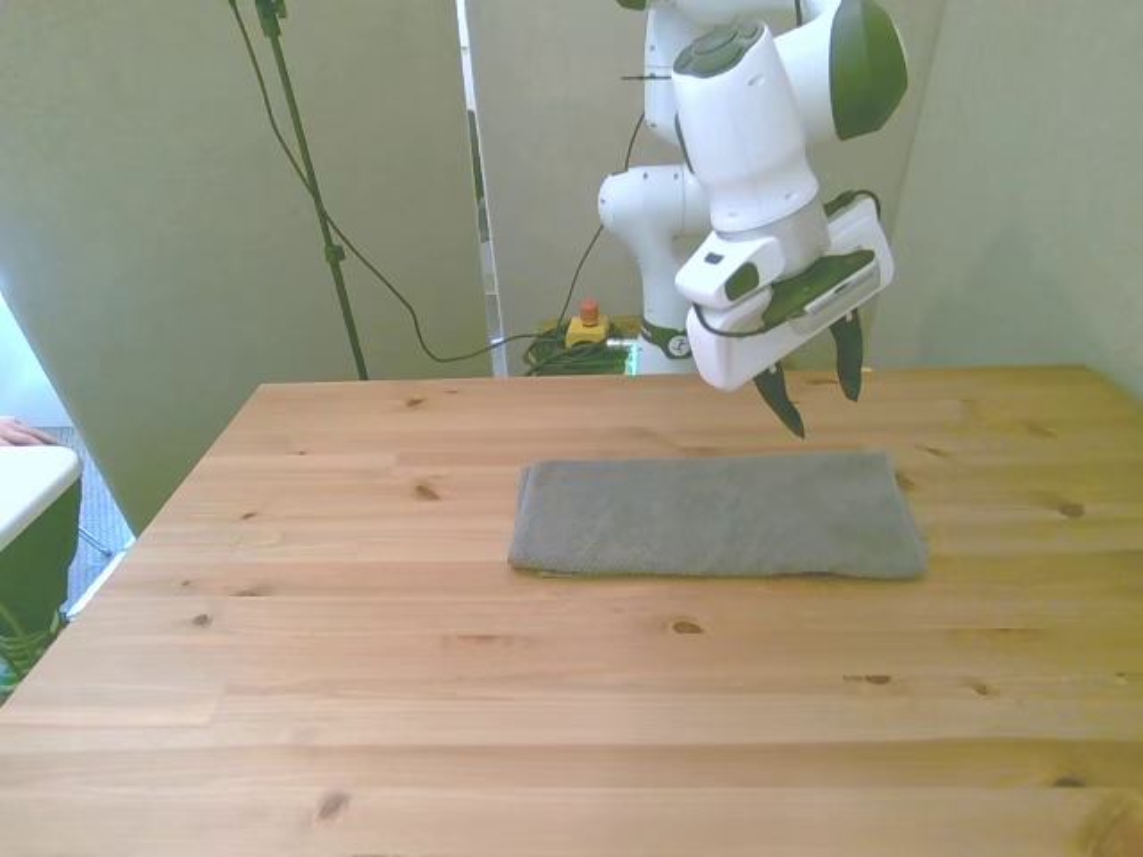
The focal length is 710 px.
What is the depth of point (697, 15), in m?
0.730
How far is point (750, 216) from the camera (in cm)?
53.8
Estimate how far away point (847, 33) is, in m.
0.534
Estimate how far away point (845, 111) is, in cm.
55.5
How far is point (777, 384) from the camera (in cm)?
63.1
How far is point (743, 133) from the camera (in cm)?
50.1
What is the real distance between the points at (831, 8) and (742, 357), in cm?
28.7
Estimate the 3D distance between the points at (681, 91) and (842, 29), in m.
0.142
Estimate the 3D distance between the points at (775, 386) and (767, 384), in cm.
0.9
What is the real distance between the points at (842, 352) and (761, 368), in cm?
9.2
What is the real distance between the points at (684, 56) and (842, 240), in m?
0.199
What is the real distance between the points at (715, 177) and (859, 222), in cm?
14.9
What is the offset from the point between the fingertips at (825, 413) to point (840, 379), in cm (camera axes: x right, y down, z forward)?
1.4, -3.3, 0.1
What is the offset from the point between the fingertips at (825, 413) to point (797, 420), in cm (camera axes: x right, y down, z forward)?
-3.6, 0.7, -2.6
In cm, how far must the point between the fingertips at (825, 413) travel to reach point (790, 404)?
5.9
